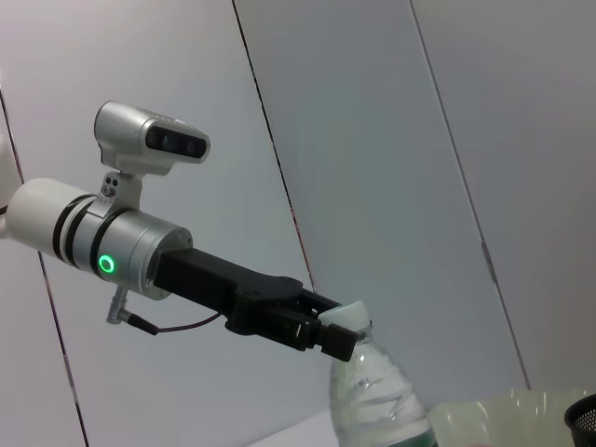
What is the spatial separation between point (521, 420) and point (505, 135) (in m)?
0.28

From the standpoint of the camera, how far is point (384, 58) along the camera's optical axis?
2.317 feet

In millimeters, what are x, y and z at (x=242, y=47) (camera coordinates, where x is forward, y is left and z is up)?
(997, 109, 312)

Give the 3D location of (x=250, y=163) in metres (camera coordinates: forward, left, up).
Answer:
(0.968, 0.093, 0.106)

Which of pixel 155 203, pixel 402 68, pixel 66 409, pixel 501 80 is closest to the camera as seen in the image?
pixel 501 80

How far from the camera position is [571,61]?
50.3 centimetres

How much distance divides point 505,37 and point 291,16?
40.2cm

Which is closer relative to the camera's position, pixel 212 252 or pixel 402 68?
pixel 402 68

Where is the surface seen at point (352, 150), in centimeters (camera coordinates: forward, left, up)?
(80.4, -6.9, 10.7)

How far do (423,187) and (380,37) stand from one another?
0.637 feet

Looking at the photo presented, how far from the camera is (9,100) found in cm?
81.0

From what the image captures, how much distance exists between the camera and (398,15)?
2.204ft

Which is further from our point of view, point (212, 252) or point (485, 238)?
point (212, 252)

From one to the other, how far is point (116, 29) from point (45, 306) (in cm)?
44.2

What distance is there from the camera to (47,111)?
0.83 metres

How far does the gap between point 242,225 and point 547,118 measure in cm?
53.6

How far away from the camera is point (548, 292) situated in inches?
22.72

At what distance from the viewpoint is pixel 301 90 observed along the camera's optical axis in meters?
0.88

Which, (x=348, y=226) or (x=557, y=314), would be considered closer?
(x=557, y=314)

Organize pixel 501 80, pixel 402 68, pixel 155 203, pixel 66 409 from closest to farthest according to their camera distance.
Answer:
pixel 501 80 < pixel 402 68 < pixel 66 409 < pixel 155 203

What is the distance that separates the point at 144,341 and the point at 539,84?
24.86 inches

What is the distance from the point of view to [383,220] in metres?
0.78

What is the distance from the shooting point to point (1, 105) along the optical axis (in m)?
0.80
